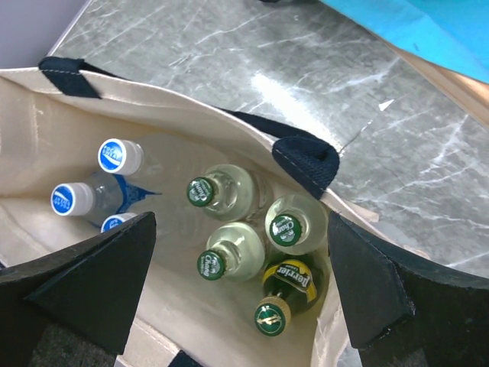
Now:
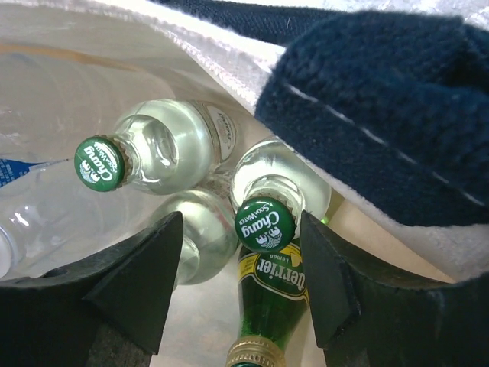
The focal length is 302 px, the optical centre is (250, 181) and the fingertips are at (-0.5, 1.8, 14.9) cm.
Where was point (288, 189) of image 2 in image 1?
[299, 214]
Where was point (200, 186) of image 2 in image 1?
[243, 221]
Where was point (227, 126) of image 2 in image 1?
[264, 186]
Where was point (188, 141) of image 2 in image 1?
[243, 189]
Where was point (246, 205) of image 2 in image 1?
[275, 218]
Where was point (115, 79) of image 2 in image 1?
[202, 151]
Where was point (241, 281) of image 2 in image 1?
[266, 280]
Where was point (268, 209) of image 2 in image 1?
[288, 220]
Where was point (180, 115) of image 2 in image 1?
[240, 174]
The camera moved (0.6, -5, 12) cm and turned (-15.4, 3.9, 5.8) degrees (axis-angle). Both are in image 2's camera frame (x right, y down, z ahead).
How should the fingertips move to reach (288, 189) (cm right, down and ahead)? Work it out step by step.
In image 1: (299, 214)
Lens distortion: small
Without the rotation = (299, 214) rotated by (15.4, -3.9, -5.8) degrees = (277, 128)
Shift in y = 128 - 189 = -61 px
Pixels from centre = 128 - 181 = -53 px
Depth = (focal length · move down - pixels from centre · move ahead) / shift = (302 · (-5) - (-53) · 12) / (-61) = (-1510 - (-636)) / (-61) = -874 / (-61) = 14.3 cm
Right of the camera = (x - centre x) · depth / focal length = (288 - 250) · 14.3 / 302 = 1.8 cm
Down from the camera = (y - centre y) · depth / focal length = (189 - 181) · 14.3 / 302 = 0.4 cm
Offset = (right, down, depth) - fingertips = (1.8, 0.4, 14.3) - (-0.5, 1.8, 14.9) = (2.3, -1.4, -0.6) cm
Between the fingers? maybe
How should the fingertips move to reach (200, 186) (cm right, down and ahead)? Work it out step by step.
In image 1: (243, 221)
Lens distortion: small
Without the rotation = (243, 221) rotated by (15.4, -3.9, -5.8) degrees = (222, 141)
Shift in y = 141 - 186 = -45 px
Pixels from centre = 141 - 181 = -40 px
Depth = (focal length · move down - pixels from centre · move ahead) / shift = (302 · (-5) - (-40) · 12) / (-45) = (-1510 - (-480)) / (-45) = -1030 / (-45) = 22.9 cm
Right of the camera = (x - centre x) · depth / focal length = (200 - 250) · 22.9 / 302 = -3.8 cm
Down from the camera = (y - centre y) · depth / focal length = (186 - 181) · 22.9 / 302 = 0.4 cm
Offset = (right, down, depth) - fingertips = (-3.8, 0.4, 22.9) - (-0.5, 1.8, 14.9) = (-3.3, -1.4, 8.0) cm
Between the fingers? no
